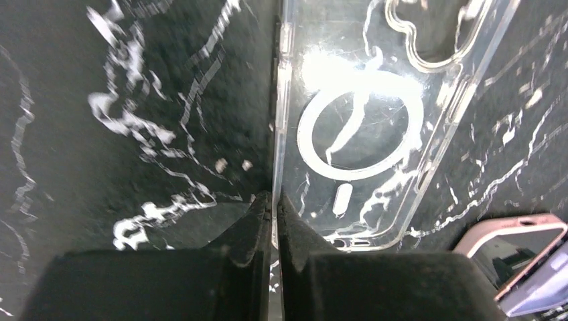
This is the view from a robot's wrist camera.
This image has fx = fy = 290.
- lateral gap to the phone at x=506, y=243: Right 6 inches
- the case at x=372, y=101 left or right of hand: Right
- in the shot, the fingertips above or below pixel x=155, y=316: Above
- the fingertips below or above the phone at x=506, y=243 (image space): Above
